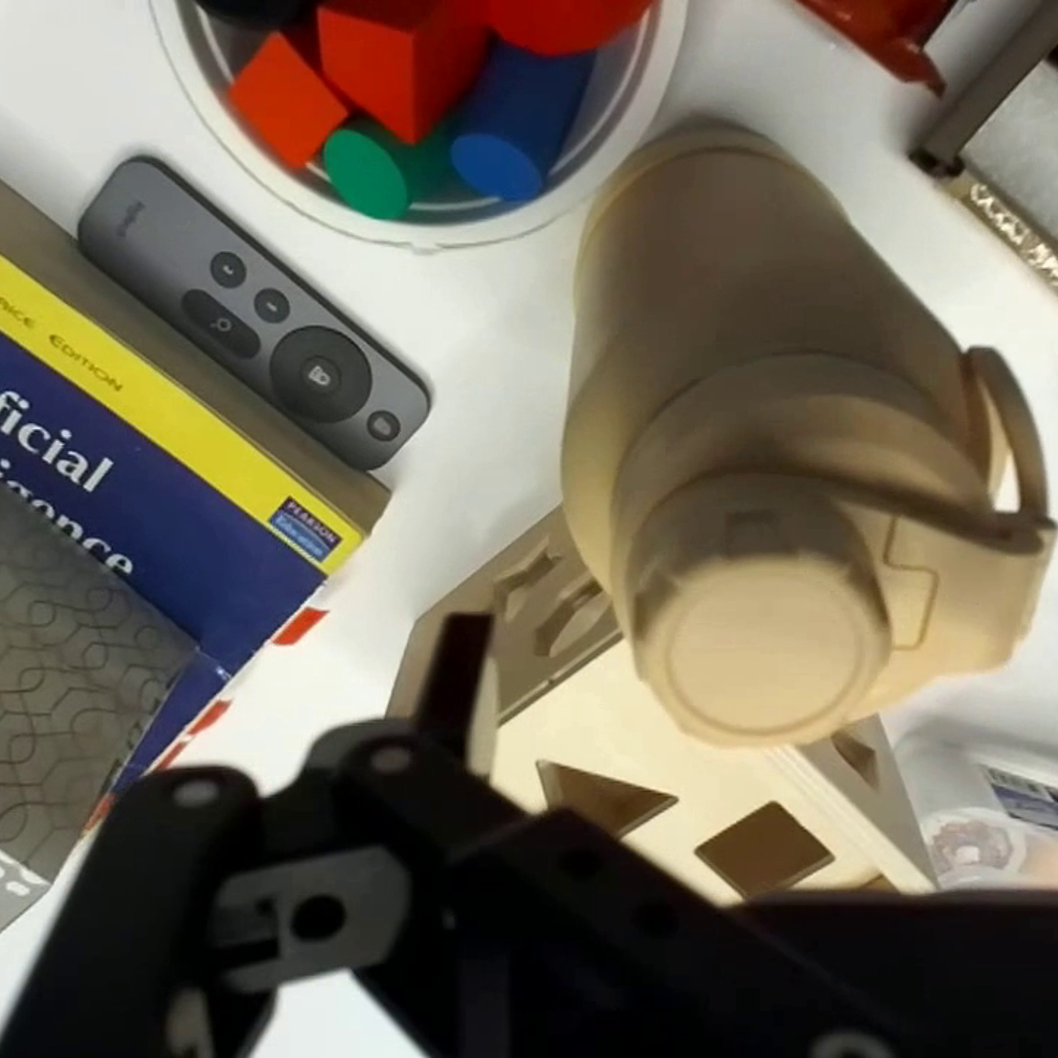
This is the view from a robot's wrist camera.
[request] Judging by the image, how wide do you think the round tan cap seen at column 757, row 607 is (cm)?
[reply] 3.8
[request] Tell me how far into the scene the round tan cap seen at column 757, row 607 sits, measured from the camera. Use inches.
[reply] 6.5
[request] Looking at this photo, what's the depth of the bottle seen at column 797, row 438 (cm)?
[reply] 17.7
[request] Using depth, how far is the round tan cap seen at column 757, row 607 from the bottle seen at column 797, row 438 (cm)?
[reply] 3.1
